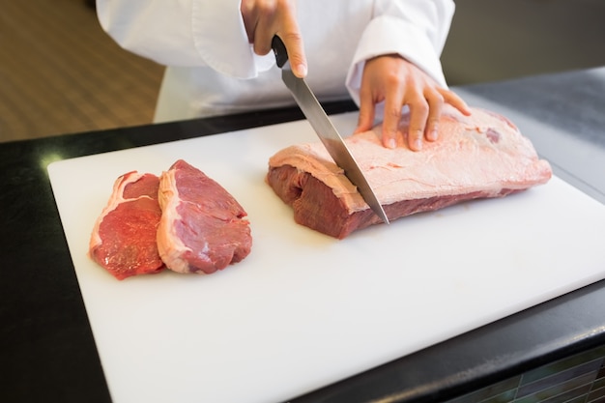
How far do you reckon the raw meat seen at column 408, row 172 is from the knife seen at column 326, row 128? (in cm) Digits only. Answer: 11.7
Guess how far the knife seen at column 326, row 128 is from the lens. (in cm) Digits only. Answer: 107.6
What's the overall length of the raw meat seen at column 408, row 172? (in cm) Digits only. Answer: 32.9
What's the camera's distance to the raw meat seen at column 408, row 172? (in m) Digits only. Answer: 1.089
